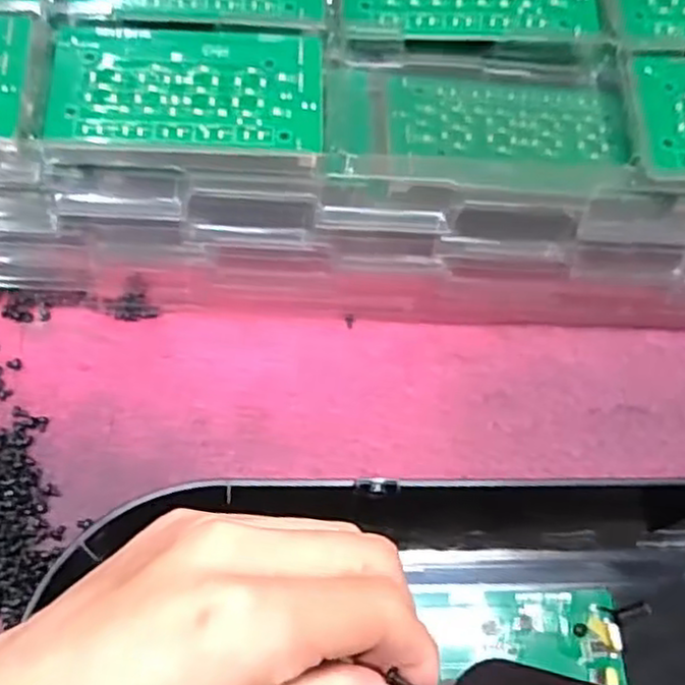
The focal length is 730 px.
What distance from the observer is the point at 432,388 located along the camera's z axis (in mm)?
333

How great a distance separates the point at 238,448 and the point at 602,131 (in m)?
0.200

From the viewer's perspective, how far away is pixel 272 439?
1.019 feet

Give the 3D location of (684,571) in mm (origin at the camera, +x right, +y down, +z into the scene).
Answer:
(136, 94, 305)

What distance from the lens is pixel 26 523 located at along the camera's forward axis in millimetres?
272

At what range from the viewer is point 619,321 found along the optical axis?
360mm

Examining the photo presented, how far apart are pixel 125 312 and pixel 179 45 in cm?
11.1

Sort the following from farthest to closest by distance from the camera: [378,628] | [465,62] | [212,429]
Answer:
[465,62] > [212,429] > [378,628]

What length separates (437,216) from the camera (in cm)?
30.1

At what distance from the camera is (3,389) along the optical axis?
0.982ft

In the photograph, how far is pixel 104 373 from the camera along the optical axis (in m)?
0.311

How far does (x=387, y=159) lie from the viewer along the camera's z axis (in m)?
0.312

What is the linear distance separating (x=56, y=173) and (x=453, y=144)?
160 millimetres

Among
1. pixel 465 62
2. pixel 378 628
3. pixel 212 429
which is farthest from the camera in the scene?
pixel 465 62

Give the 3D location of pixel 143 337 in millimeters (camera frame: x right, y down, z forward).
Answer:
(-90, -1, 324)

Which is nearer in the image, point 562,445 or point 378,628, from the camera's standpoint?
point 378,628

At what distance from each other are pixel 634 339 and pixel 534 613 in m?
0.142

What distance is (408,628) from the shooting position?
0.190m

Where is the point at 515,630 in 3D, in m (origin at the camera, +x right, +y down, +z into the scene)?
(0.066, 0.112, 0.279)

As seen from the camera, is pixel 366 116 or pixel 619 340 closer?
pixel 366 116

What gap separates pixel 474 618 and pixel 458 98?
0.216 metres

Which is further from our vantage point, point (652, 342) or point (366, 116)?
point (652, 342)

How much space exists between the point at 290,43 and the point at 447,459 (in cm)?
18.2
